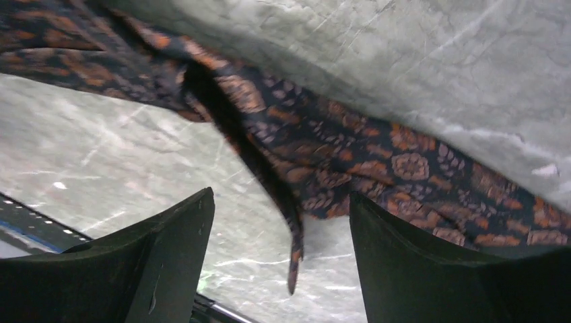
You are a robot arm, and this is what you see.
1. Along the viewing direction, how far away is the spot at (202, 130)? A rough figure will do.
17 centimeters
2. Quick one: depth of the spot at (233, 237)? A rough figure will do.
23 centimeters
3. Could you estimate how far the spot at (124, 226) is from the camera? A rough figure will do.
27 centimeters
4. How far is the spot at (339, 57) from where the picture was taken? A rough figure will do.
12 centimeters
